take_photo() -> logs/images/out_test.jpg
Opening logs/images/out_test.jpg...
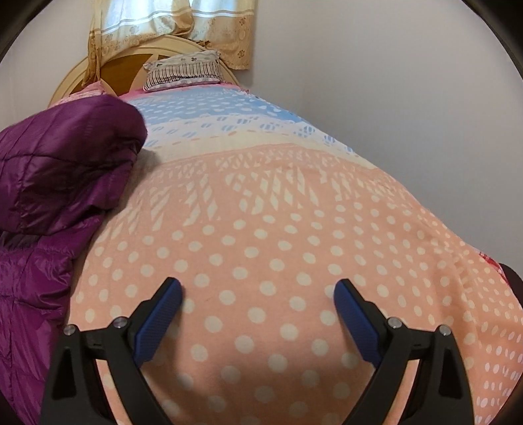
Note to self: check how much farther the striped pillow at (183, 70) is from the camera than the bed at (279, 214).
around 34.7 in
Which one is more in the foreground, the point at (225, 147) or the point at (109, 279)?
the point at (109, 279)
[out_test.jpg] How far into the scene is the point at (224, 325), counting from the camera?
around 3.8 in
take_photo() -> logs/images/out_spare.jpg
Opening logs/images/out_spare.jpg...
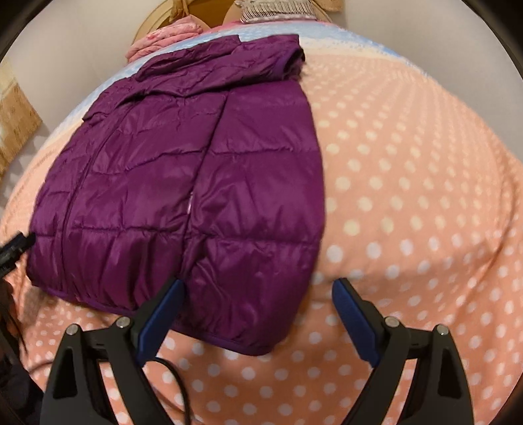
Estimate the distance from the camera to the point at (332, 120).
around 6.3 in
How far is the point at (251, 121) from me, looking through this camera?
around 6.1 in
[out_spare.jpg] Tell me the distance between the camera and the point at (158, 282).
around 4.3 in
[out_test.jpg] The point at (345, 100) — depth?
around 45.2 in
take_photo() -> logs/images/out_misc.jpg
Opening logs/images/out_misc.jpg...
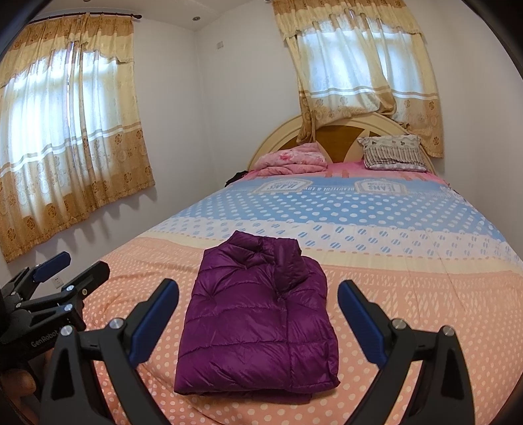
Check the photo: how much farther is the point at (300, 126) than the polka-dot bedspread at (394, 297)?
around 56.2 in
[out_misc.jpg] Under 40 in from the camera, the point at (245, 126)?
no
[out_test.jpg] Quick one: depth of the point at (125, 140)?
around 7.1 in
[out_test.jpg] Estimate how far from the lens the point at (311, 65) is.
around 52.6 in
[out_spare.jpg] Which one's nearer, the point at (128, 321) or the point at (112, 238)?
the point at (128, 321)
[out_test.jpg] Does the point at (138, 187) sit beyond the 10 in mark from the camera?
no
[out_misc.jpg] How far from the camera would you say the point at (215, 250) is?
around 15.5 in
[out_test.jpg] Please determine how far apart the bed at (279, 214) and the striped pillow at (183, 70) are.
around 55.2 in
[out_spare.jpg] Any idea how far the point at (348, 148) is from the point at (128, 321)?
around 6.8 in
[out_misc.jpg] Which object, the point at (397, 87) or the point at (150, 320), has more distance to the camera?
the point at (397, 87)
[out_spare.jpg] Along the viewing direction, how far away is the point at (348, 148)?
around 5.6 in
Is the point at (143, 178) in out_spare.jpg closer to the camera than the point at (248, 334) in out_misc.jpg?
yes
